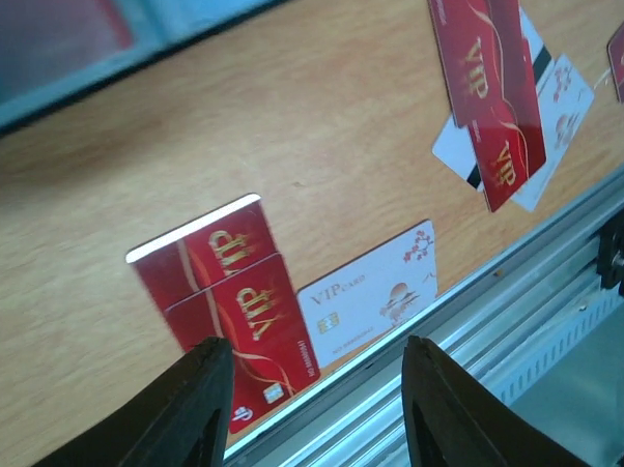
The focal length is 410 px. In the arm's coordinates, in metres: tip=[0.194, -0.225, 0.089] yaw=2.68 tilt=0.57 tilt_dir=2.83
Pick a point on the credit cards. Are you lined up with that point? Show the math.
Credit cards: at (231, 301)
Going straight down, the gripper lands at: (209, 239)
Error right in the picture: about 0.007 m
Error up in the picture: about -0.031 m
Picture right, in the arm's axes = (cos(yaw), sin(yaw)) = (cos(2.68), sin(2.68)) = (-0.895, 0.445)
Picture up, in the arm's axes = (-sin(yaw), cos(yaw)) = (-0.445, -0.895)
Move = error right * picture right + error up * picture up = 0.007 * (-0.895, 0.445) + (-0.031) * (-0.445, -0.895) = (0.008, 0.031) m
Target = tip + move = (0.194, -0.225) + (0.008, 0.031) = (0.202, -0.194) m
Length of the move = sqrt(0.008^2 + 0.031^2) = 0.032 m
Lined up (within 0.02 m)? 0.032 >= 0.02, so no
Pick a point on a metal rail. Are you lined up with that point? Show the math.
Metal rail: at (526, 322)
Going straight down, the gripper lands at: (209, 239)
Error right in the picture: about 0.239 m
Error up in the picture: about -0.126 m
Picture right, in the arm's axes = (cos(yaw), sin(yaw)) = (cos(2.68), sin(2.68)) = (-0.895, 0.445)
Picture up, in the arm's axes = (-sin(yaw), cos(yaw)) = (-0.445, -0.895)
Move = error right * picture right + error up * picture up = 0.239 * (-0.895, 0.445) + (-0.126) * (-0.445, -0.895) = (-0.158, 0.219) m
Target = tip + move = (0.194, -0.225) + (-0.158, 0.219) = (0.036, -0.006) m
Length of the move = sqrt((-0.158)^2 + 0.219^2) = 0.270 m
Lined up (within 0.02 m)? 0.270 >= 0.02, so no
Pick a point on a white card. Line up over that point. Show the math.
White card: at (370, 293)
Going straight down, the gripper lands at: (209, 239)
Error right in the picture: about 0.083 m
Error up in the picture: about -0.052 m
Picture right, in the arm's axes = (cos(yaw), sin(yaw)) = (cos(2.68), sin(2.68)) = (-0.895, 0.445)
Picture up, in the arm's axes = (-sin(yaw), cos(yaw)) = (-0.445, -0.895)
Move = error right * picture right + error up * picture up = 0.083 * (-0.895, 0.445) + (-0.052) * (-0.445, -0.895) = (-0.051, 0.083) m
Target = tip + move = (0.194, -0.225) + (-0.051, 0.083) = (0.143, -0.142) m
Length of the move = sqrt((-0.051)^2 + 0.083^2) = 0.097 m
Already lined up (within 0.02 m)? 0.097 >= 0.02, so no
